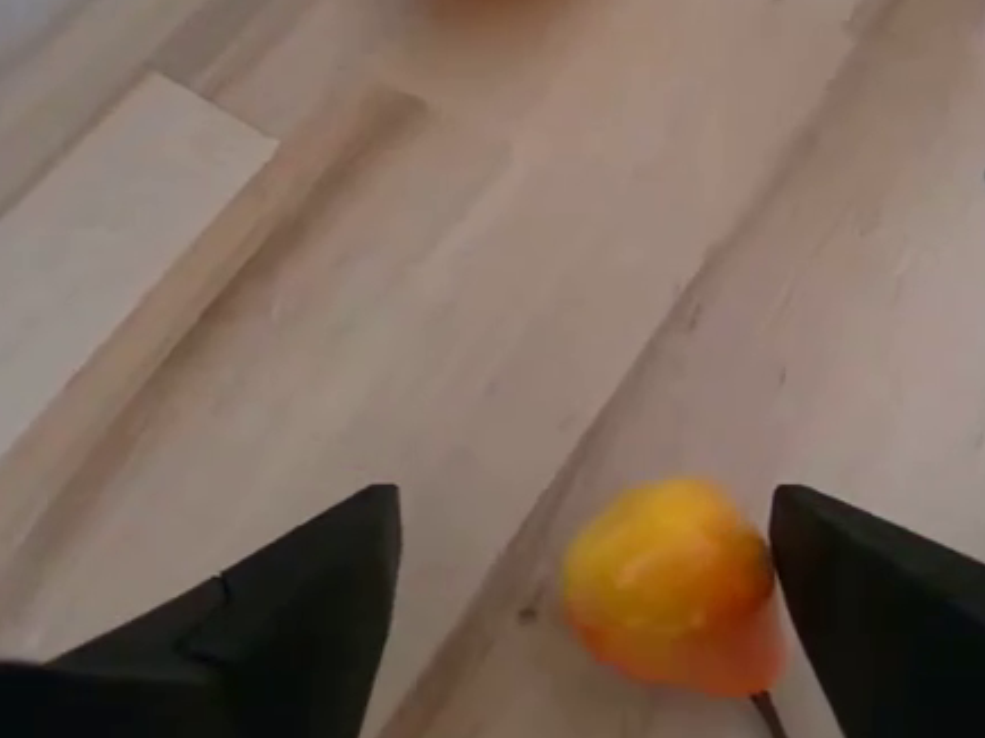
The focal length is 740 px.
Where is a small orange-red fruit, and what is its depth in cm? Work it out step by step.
Position in the image: (675, 582)
Opposite edges: (560, 588), (775, 588)
Apparent size = 775 − 560 = 215 px
Actual size ≈ 3.2 cm
Distance from the camera = focal length × actual size ÷ apparent size = 740 × 3.2 ÷ 215 = 11.0 cm
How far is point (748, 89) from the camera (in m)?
0.158
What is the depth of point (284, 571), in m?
0.076
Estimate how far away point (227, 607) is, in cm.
6.8
